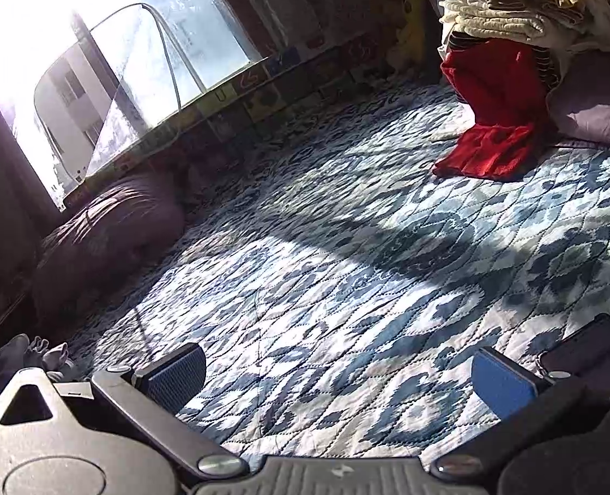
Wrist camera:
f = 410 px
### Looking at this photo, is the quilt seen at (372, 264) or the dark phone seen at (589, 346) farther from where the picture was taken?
The quilt is more distant.

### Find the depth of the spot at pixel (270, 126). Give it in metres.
That's 1.861 metres.

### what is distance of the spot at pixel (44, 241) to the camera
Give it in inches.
57.7 inches, roughly.

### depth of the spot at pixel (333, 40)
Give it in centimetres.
Around 170.1 centimetres.

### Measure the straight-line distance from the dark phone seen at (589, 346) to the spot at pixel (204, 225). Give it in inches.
Approximately 50.7 inches.

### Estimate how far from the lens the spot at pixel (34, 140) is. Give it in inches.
Maybe 67.5 inches.

